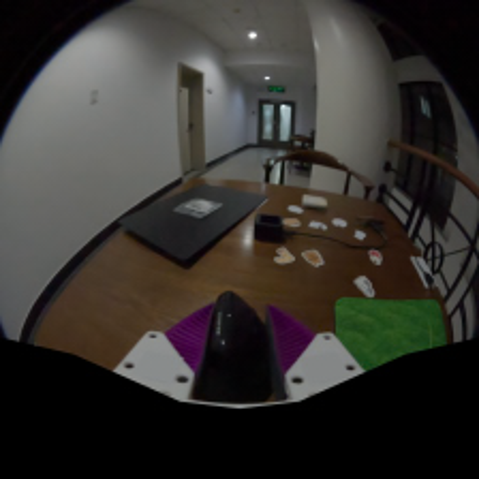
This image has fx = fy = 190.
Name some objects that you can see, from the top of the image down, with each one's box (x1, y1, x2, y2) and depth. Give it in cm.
wooden chair: [263, 150, 374, 199]; 107.6 cm
black laptop: [120, 186, 267, 265]; 34.3 cm
black charging dock: [254, 214, 284, 242]; 32.1 cm
small paper sticker: [274, 246, 295, 265]; 29.4 cm
small paper sticker: [368, 250, 383, 265]; 29.4 cm
small paper sticker: [302, 250, 325, 267]; 29.4 cm
small paper sticker: [353, 276, 374, 297]; 23.6 cm

